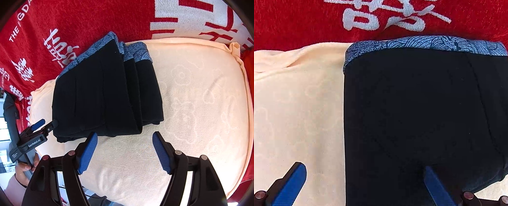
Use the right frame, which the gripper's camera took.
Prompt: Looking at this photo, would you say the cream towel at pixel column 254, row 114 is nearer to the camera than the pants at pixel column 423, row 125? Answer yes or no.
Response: no

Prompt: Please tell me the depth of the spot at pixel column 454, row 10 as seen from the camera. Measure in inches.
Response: ~8.3 in

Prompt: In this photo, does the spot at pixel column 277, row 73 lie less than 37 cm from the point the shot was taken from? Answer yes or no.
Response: yes

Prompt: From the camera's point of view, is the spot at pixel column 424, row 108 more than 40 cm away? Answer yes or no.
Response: no

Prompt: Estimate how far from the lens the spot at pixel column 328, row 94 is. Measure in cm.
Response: ~22.2 cm

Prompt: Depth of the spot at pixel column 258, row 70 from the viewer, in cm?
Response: ~21.3 cm

